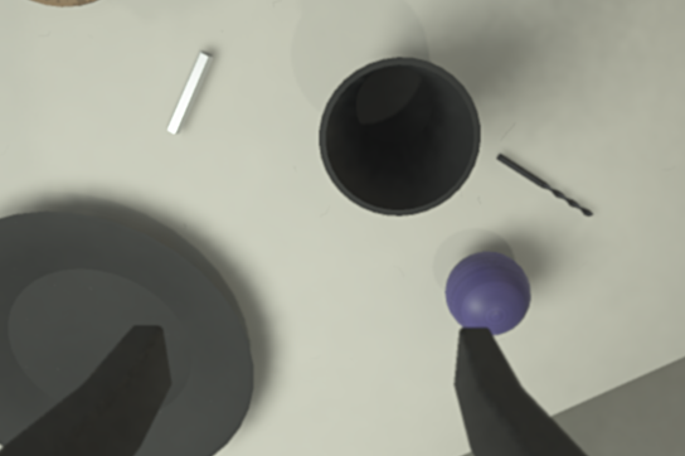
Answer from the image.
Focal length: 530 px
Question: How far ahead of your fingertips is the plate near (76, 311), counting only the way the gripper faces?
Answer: About 8.4 inches.

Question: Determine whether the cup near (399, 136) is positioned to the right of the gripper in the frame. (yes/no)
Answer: yes

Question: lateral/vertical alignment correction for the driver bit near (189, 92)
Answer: 3.3 inches to the left and 1.1 inches up.

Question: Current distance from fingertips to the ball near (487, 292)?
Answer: Around 7.7 inches, I'd say.

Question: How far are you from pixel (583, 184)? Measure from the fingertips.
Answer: The fingertips are 10.0 inches from pixel (583, 184).

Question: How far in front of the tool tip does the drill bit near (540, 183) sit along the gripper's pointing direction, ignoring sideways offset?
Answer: About 7.9 inches, forward only.

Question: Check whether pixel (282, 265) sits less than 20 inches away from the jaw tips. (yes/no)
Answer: yes

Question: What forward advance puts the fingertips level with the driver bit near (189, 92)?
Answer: About 8.1 inches, forward only.

